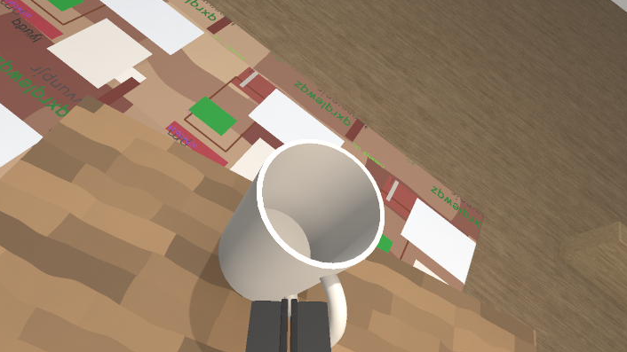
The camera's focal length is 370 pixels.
How much more must the gripper move forward for its fingers to be level with the mug? Answer: Projected onto the approach axis, the distance from the fingertips to the mug comes to 14.2 cm.
How far is the spot at pixel x=234, y=332 in front of your fingers, counting only the gripper's forward direction? Answer: The spot at pixel x=234, y=332 lies ahead of the gripper tips, along the gripper axis, by 7.2 cm.
Which would be closer to the fingertips, the spot at pixel x=345, y=308 or the spot at pixel x=210, y=118? Answer: Of the spot at pixel x=345, y=308 and the spot at pixel x=210, y=118, the one closer to the gripper's fingertips is the spot at pixel x=345, y=308.
distance left right from fingers to the mug? Answer: Relative to the jaws, the side-to-side position of the mug is 1.4 cm right.
How far to the left or right of where the gripper is pointing is the spot at pixel x=234, y=332? Answer: Centering the tool tip on the spot at pixel x=234, y=332 calls for a sideways translation of 4.2 cm left.
For alignment with the spot at pixel x=234, y=332, how much vertical motion in the tool frame does the gripper need? Answer: To line the gripper up with the spot at pixel x=234, y=332 in its own frame, it must move 11.5 cm down.
